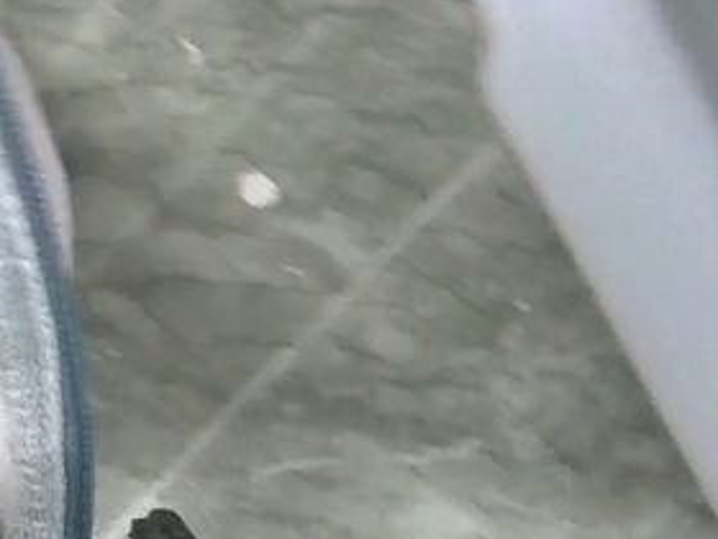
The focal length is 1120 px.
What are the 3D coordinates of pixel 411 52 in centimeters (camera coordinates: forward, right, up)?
(22.3, 0.8, 4.0)

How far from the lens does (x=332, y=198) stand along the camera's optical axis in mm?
226

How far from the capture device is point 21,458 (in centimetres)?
11.7

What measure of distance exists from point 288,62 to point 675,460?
106 mm

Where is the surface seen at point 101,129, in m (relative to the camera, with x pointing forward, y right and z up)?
(0.226, -0.053, 0.029)

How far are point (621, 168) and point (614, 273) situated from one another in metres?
0.01

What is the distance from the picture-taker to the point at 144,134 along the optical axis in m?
0.23

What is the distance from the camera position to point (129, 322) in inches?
8.99

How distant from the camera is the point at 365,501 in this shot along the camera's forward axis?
0.755ft

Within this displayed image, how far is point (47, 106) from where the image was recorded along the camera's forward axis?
0.23m

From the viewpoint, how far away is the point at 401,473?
9.03 inches

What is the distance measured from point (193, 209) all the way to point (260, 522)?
6.6cm

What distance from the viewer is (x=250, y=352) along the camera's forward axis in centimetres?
22.8

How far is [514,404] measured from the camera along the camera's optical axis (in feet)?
0.75

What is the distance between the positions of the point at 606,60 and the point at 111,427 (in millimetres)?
144

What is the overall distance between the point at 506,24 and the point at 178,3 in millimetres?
118

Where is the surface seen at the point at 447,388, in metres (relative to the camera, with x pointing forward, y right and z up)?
(0.228, 0.016, -0.024)

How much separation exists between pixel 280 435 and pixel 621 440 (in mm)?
65
